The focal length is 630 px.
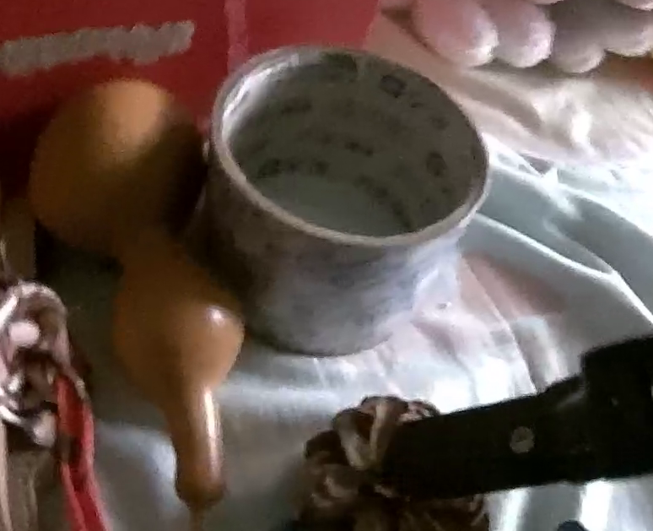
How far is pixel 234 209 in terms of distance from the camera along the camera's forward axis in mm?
167

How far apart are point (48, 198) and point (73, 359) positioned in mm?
49

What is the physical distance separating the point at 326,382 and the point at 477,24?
0.197 meters

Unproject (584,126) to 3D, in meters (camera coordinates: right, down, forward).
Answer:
(0.131, -0.077, 0.307)

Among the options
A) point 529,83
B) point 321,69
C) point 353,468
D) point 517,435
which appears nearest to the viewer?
point 517,435

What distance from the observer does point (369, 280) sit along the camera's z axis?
171 millimetres

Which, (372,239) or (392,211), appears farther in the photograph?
(392,211)

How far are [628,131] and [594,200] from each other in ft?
0.267

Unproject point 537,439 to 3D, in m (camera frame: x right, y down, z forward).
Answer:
(0.039, 0.032, 0.110)

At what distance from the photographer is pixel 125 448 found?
0.168 m

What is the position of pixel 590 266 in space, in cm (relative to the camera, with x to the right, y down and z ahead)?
(10.7, -0.2, 24.3)

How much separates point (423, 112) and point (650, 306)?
12.8cm

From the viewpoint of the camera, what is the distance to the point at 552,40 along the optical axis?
299 millimetres

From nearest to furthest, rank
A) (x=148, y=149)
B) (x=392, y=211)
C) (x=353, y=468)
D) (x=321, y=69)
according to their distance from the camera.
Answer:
(x=353, y=468)
(x=148, y=149)
(x=321, y=69)
(x=392, y=211)

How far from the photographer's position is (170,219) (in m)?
0.186

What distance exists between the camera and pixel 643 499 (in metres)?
0.185

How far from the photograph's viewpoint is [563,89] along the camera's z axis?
32.2 centimetres

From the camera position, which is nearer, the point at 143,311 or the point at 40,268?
the point at 143,311

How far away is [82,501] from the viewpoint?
0.131m

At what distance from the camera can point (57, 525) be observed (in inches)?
5.81

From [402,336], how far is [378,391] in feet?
0.074

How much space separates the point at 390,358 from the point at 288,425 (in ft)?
0.135
